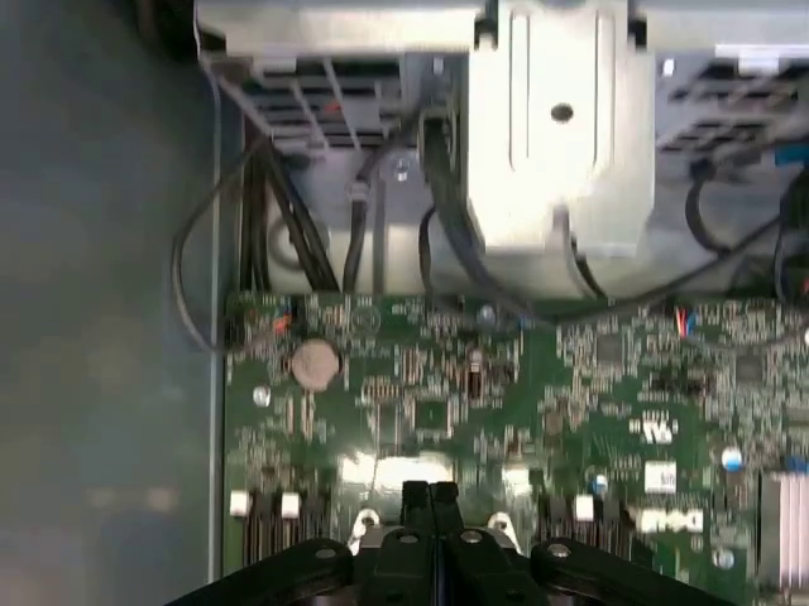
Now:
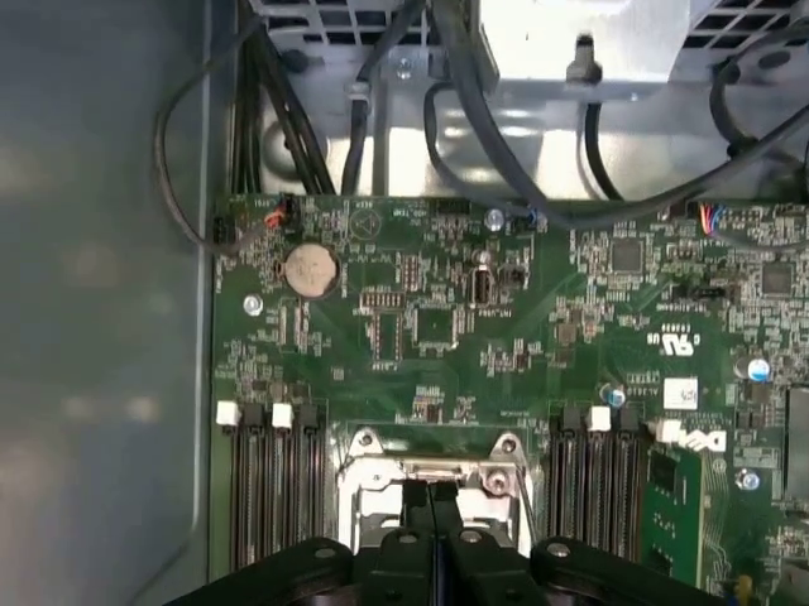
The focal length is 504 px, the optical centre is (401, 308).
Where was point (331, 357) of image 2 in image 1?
[335, 444]
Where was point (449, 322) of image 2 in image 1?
[444, 411]
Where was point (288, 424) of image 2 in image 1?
[296, 511]
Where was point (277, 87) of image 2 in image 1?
[282, 190]
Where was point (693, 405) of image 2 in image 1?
[672, 488]
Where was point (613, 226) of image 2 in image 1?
[597, 322]
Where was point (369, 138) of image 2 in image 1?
[369, 231]
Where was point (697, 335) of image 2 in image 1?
[675, 422]
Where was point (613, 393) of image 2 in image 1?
[597, 479]
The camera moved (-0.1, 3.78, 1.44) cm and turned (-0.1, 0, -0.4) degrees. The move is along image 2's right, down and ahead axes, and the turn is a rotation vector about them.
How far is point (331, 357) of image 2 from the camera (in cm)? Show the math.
Match in image 1: (335, 444)
Lens distortion: small
Without the rotation = (335, 444) rotated by (0.1, 0, 0.4) degrees = (334, 443)
Disparity in y = 443 − 357 = 86 px
Pixels from centre = 443 − 308 = 135 px
Depth = (focal length × move down − pixels from centre × move ahead) / disparity = (504 × 3.78 − 135 × 1.44) / 86 = (1905.12 − 194.4) / 86 = 1710.72 / 86 = 19.9 cm
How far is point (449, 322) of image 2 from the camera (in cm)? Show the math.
Match in image 1: (444, 411)
Lens distortion: small
Without the rotation = (444, 411) rotated by (0.1, 0, 0.4) degrees = (443, 410)
Disparity in y = 410 − 322 = 88 px
Pixels from centre = 410 − 308 = 102 px
Depth = (focal length × move down − pixels from centre × move ahead) / disparity = (504 × 3.78 − 102 × 1.44) / 88 = (1905.12 − 146.88) / 88 = 1758.24 / 88 = 20.0 cm
